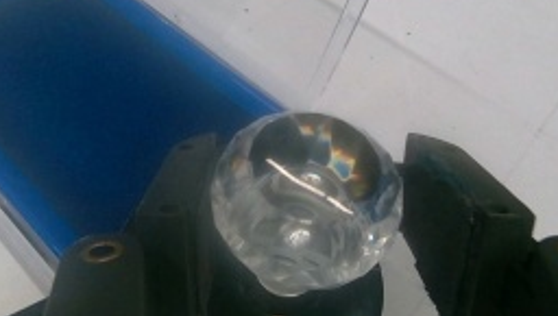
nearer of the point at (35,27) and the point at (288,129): the point at (288,129)
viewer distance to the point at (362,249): 3 inches
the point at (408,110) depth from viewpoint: 7 inches
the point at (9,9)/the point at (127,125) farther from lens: the point at (9,9)
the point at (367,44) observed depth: 8 inches
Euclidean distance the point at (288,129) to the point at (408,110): 5 inches
